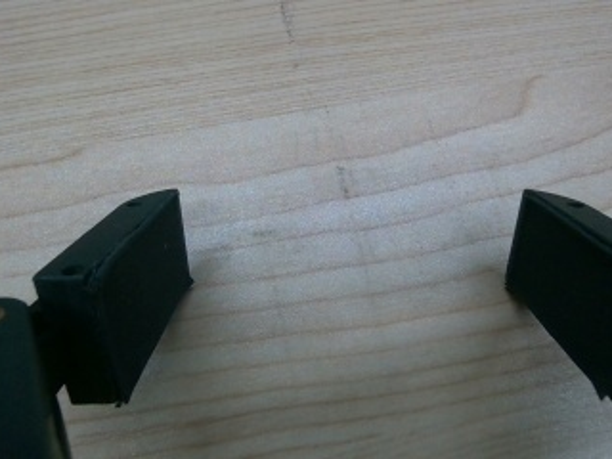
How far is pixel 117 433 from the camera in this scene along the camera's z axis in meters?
0.09

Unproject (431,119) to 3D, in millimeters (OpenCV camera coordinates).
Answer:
(37, -33, 121)

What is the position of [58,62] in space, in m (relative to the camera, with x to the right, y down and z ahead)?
(-0.078, -0.052, 0.133)

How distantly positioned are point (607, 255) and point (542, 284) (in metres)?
0.02

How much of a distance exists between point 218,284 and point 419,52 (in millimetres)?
96

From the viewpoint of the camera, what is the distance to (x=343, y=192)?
0.11 meters

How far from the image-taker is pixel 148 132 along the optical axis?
4.77 inches

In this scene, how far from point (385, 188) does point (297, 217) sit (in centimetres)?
2.5

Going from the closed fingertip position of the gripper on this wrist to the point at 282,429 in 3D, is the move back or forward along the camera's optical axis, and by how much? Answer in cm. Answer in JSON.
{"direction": "back", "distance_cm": 1.7}

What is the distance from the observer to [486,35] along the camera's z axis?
0.13 meters

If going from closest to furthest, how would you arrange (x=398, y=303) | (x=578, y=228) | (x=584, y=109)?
(x=578, y=228), (x=398, y=303), (x=584, y=109)

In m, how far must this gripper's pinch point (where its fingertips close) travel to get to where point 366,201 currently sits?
0.008

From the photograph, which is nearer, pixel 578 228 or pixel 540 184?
pixel 578 228

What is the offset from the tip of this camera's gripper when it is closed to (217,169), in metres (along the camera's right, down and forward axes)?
(-0.034, -0.012, 0.009)

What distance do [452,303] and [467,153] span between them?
4.4 cm

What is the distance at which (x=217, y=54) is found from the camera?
0.436ft

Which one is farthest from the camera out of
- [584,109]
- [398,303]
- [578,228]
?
[584,109]

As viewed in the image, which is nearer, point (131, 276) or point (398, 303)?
point (131, 276)

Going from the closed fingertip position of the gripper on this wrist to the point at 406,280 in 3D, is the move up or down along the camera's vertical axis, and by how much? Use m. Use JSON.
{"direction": "down", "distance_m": 0.017}

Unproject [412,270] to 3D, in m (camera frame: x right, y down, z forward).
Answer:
(0.027, 0.010, 0.103)

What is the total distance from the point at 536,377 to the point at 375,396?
3.7cm

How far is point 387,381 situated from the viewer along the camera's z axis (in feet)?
0.31

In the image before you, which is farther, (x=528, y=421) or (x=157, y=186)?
(x=157, y=186)

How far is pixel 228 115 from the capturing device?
0.404ft

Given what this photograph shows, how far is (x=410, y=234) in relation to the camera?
0.352ft

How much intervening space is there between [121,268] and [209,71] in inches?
3.23

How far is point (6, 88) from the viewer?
0.13 metres
